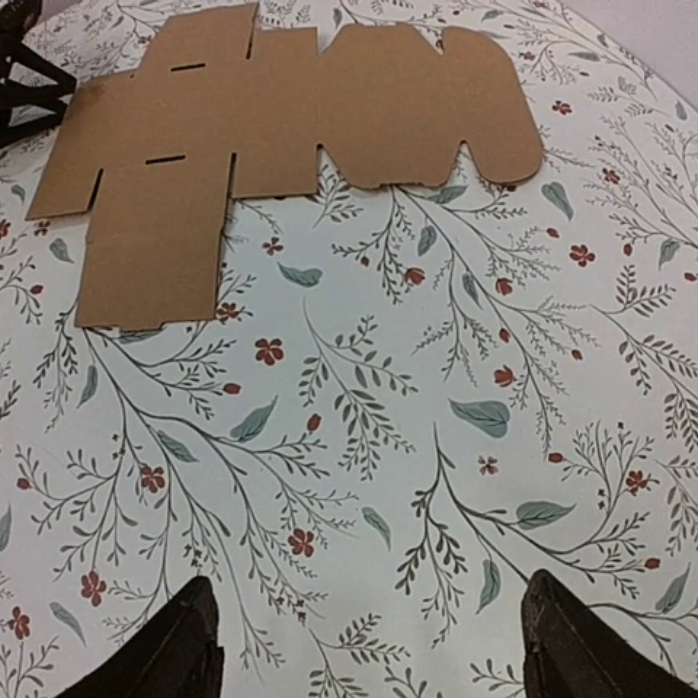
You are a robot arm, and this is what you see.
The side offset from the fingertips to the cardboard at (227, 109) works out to 10.1 centimetres left.
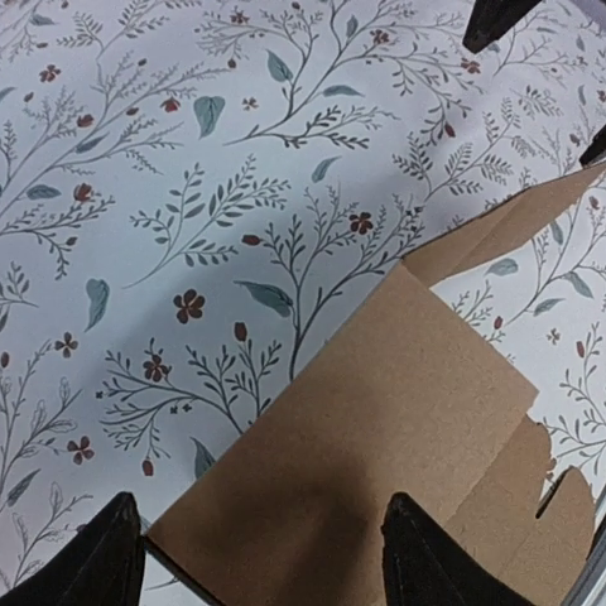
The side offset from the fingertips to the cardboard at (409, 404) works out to 3.9 centimetres right.
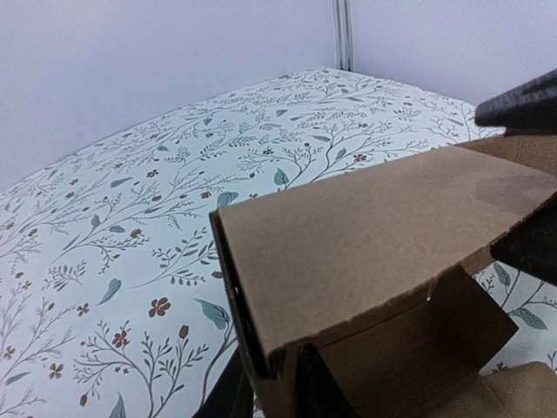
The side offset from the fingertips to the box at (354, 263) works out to 1.6 centimetres right.
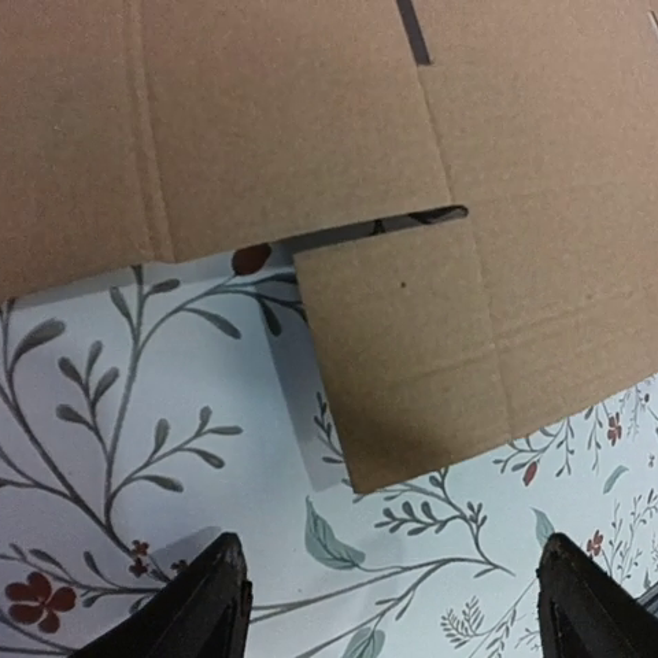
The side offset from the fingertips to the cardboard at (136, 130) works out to 5.3 centimetres left.
